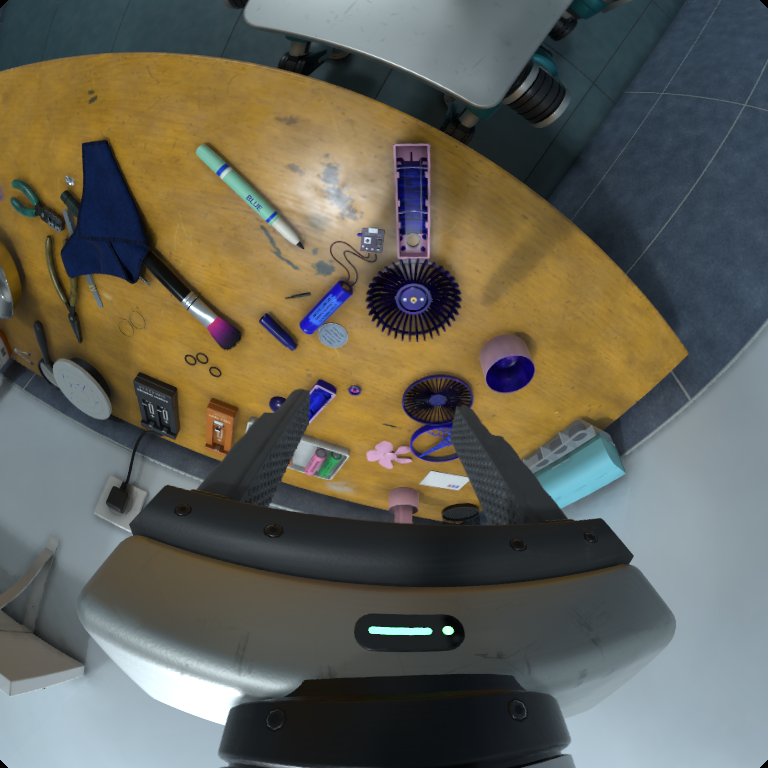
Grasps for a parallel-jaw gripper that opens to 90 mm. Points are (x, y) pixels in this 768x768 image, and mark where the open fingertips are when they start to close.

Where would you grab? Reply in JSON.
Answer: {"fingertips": [[241, 207], [264, 180]]}

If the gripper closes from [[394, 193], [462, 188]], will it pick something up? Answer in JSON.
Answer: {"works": false, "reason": "off_balance"}

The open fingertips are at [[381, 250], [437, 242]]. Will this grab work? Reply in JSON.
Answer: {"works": true}

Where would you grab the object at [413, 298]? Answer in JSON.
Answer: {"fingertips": [[363, 260], [443, 242]]}

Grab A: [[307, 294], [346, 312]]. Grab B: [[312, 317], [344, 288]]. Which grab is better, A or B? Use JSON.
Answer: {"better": "A", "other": "too_narrow"}

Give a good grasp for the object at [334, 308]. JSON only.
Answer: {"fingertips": [[314, 287], [346, 312]]}

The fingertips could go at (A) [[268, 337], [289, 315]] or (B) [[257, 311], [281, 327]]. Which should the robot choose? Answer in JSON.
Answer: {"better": "A", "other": "finger_hits_object"}

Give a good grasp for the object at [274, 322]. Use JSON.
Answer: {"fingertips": [[272, 338], [291, 319]]}

